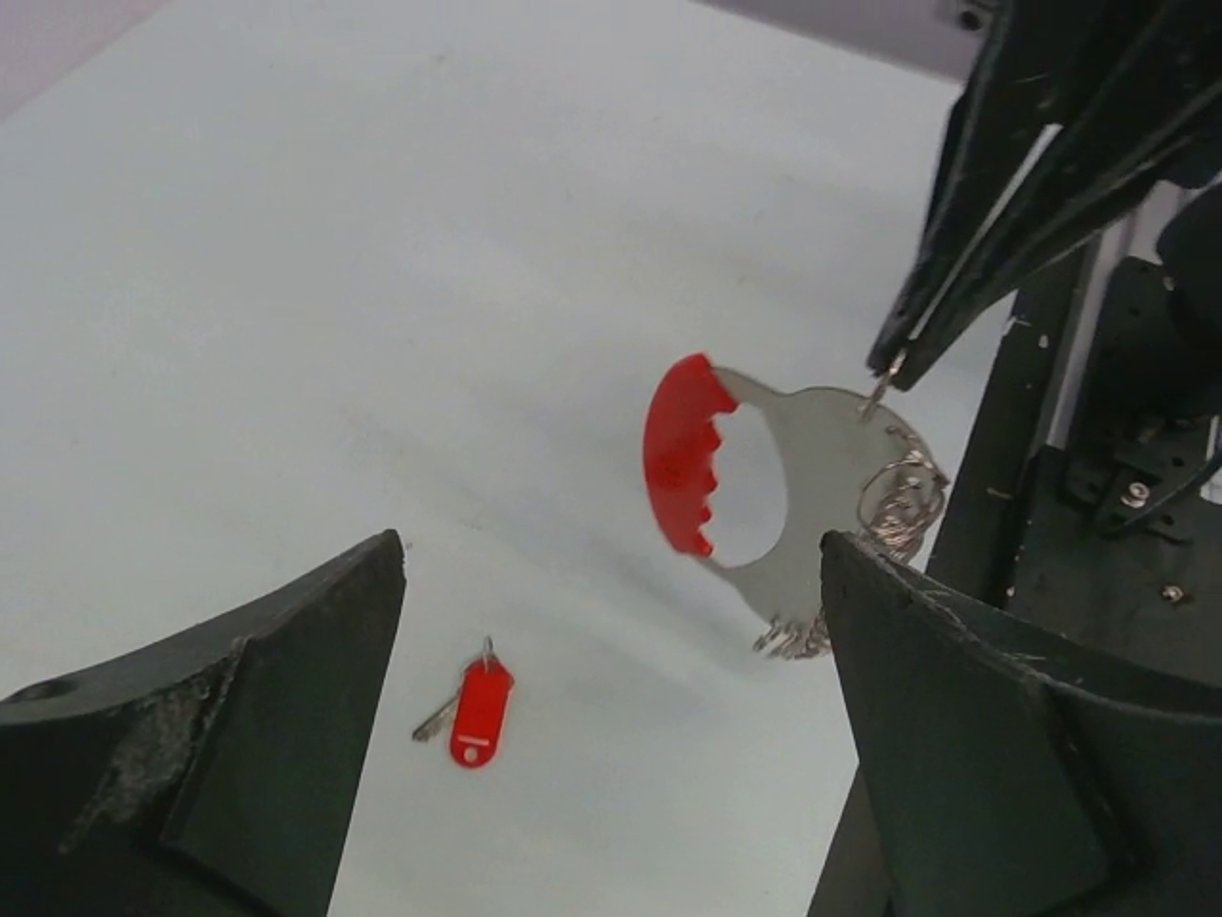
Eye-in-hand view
How wide must the gripper open to fit around the red-headed key at pixel (x=485, y=688)?
0.021m
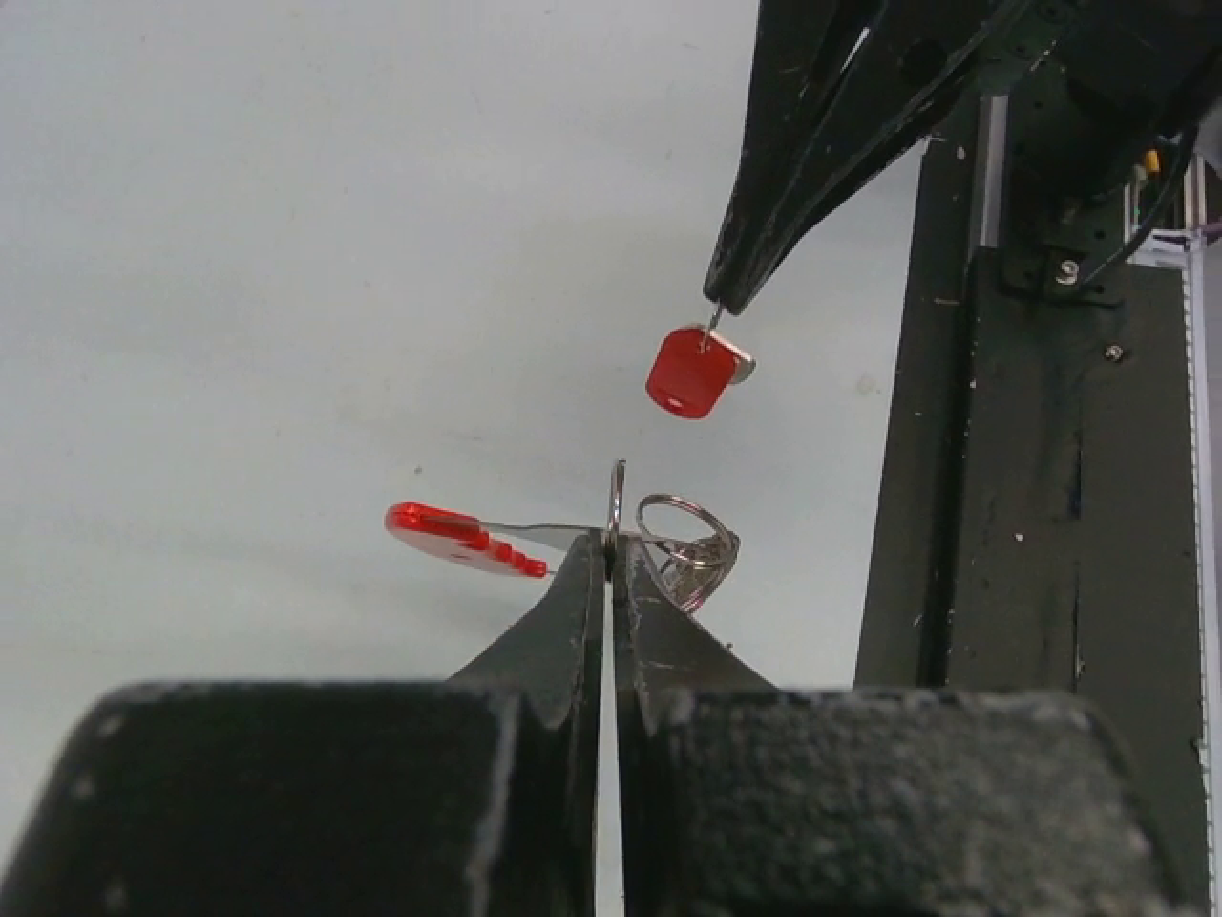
How wide must the gripper open to fit around the red key at pixel (x=694, y=371)?
0.022m
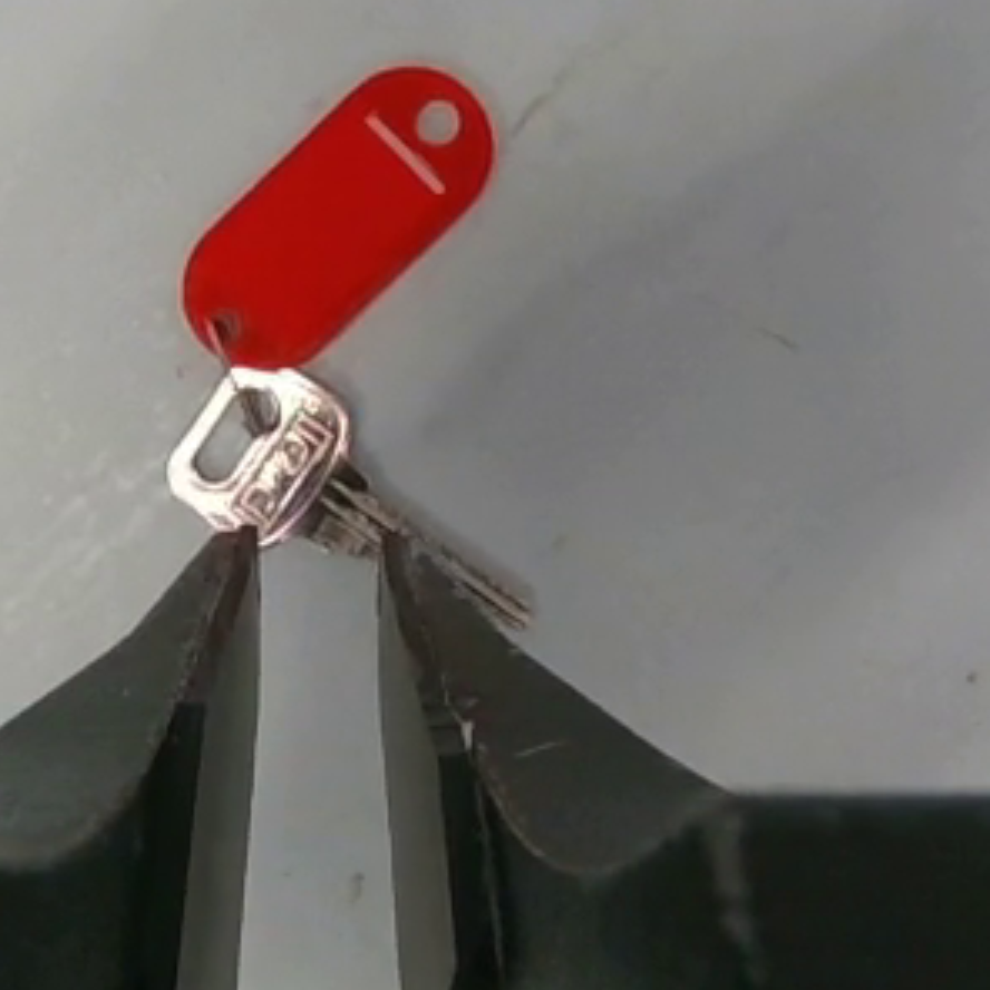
How wide must the gripper open to fit around the red tag?
0.022m
